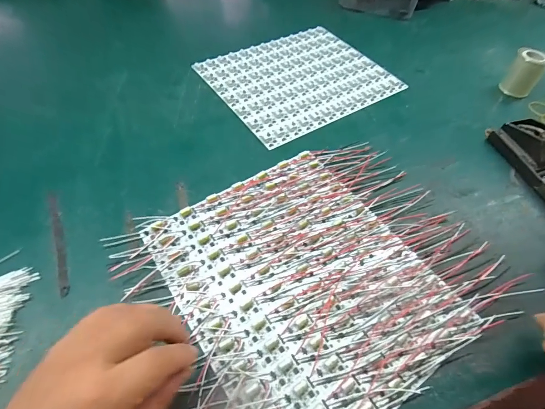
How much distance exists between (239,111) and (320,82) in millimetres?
159

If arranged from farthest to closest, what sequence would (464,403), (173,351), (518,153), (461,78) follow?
(461,78) → (518,153) → (464,403) → (173,351)

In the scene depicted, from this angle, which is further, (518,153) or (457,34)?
(457,34)

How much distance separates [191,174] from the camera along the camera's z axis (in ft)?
1.451

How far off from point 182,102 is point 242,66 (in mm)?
139

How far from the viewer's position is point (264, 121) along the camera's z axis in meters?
0.511

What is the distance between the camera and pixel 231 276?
0.358 m

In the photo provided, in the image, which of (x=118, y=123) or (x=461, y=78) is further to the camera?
(x=461, y=78)

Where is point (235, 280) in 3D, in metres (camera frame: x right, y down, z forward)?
(-0.039, 0.080, 0.355)

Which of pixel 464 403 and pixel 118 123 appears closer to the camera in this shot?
pixel 464 403

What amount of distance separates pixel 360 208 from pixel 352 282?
10.0 centimetres

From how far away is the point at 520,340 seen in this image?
1.076 feet

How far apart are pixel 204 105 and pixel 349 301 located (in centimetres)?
37.3

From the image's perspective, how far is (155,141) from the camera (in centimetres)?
47.8

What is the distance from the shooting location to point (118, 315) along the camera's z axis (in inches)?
9.34

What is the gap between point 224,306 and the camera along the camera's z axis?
0.338 meters

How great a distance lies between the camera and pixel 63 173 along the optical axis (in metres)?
0.436

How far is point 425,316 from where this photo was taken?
32.4 centimetres

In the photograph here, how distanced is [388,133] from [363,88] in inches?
4.44

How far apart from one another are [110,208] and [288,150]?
24.0cm

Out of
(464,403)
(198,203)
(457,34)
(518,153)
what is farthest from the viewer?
(457,34)

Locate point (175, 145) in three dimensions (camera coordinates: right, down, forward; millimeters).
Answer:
(-135, -83, 477)

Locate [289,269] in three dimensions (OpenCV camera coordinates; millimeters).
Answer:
(18, 70, 361)
